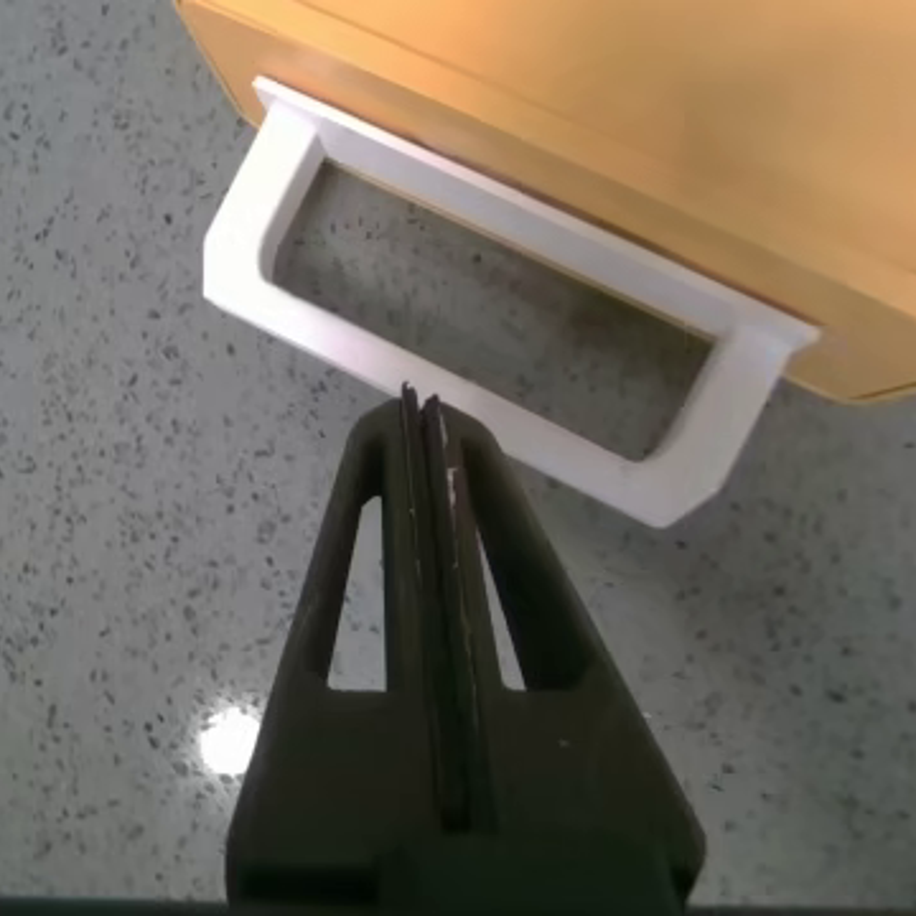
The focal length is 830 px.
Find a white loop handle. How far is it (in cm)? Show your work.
Location: (655, 487)
Endpoints: (233, 189), (747, 434)
Apparent size = sqrt((747 - 233)^2 + (434 - 189)^2) = 569 px
Real size: about 14.5 cm
Distance from the camera = focal length * real size / apparent size = 830 * 14.5 / 569 = 21.2 cm
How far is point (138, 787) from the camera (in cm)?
25.8
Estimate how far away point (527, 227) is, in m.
0.208
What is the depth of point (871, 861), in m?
0.228
